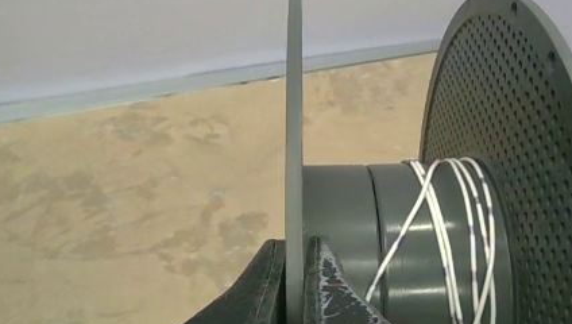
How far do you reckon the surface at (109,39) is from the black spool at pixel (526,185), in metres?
0.581

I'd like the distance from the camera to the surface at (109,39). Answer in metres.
0.648

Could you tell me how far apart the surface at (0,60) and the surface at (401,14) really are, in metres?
0.527

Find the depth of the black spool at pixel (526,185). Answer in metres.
0.145

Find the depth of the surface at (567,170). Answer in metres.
0.127

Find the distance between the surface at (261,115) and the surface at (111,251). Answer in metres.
0.249

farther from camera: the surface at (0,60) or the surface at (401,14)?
surface at (401,14)

